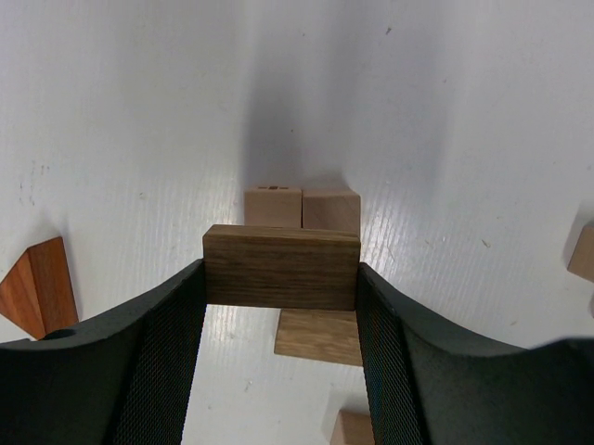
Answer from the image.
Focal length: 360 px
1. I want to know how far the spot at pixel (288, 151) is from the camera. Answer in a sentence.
It's roughly 20.9 centimetres from the lens.
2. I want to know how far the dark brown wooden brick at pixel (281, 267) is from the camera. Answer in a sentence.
It's roughly 13.7 centimetres from the lens.
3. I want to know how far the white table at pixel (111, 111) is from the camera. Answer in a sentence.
It's roughly 20.4 centimetres from the lens.
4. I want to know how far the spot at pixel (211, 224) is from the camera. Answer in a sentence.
It's roughly 21.8 centimetres from the lens.
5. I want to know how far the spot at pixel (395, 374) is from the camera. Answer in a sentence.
It's roughly 8.6 centimetres from the lens.
